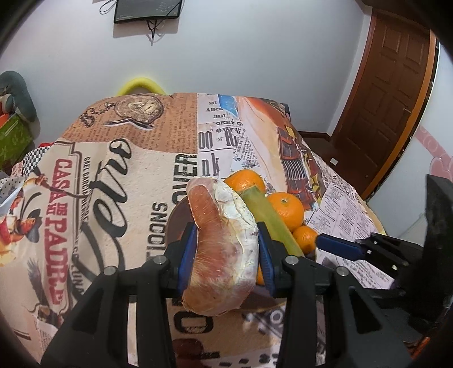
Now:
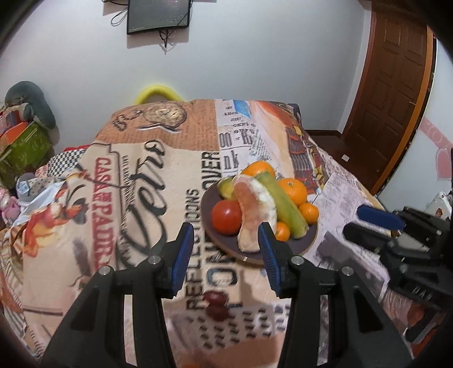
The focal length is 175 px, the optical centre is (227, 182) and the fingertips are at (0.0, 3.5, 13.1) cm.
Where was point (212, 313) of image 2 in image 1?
[183, 365]
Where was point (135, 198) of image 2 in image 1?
[90, 213]
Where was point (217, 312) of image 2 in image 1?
[188, 364]
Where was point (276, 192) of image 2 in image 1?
[265, 215]
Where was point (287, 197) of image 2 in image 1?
[280, 220]
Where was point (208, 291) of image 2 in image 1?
[177, 339]
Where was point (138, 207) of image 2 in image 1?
[91, 225]
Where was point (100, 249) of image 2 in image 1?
[54, 274]
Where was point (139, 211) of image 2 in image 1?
[93, 230]
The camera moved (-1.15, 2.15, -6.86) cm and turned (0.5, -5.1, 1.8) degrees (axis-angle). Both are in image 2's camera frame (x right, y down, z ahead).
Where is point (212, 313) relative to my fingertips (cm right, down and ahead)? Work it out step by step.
In image 1: (183, 365)
Lens distortion: too large to triangulate
Depth ≈ 16.0 cm
Right of the camera ≈ -1.7 cm
Down from the camera ≈ 15.2 cm
From the fingertips = (right, down, depth) - fingertips = (-1.7, 15.2, 16.0) - (0.0, 3.5, 13.1) = (-1.7, 11.7, 2.9) cm
Would closing now pinch that exact spot? no
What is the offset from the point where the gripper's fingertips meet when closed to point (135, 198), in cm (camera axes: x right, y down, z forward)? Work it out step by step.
In image 1: (90, 213)
Lens distortion: too large to triangulate
Depth ≈ 25.3 cm
Right of the camera ≈ -14.7 cm
Down from the camera ≈ 2.5 cm
From the fingertips = (right, down, depth) - fingertips = (-14.7, 2.5, 25.3) - (0.0, 3.5, 13.1) = (-14.7, -1.0, 12.2) cm
Would closing now pinch that exact spot? no
